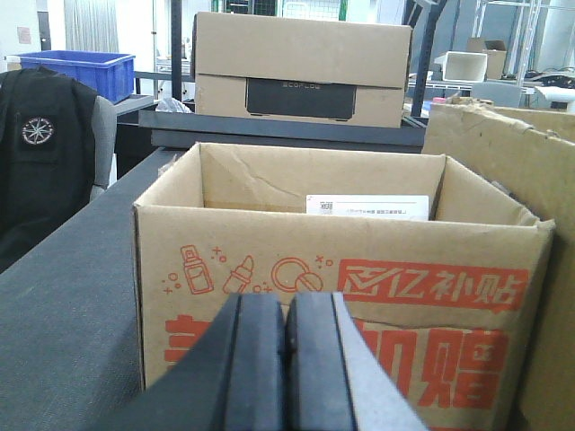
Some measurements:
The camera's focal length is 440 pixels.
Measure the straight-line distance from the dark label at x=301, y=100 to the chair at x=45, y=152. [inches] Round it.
25
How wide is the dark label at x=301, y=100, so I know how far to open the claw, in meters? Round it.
0.07
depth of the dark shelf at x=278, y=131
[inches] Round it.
38
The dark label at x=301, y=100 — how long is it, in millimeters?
245
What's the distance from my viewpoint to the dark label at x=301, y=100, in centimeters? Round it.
98
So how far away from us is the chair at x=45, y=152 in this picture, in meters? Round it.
1.10
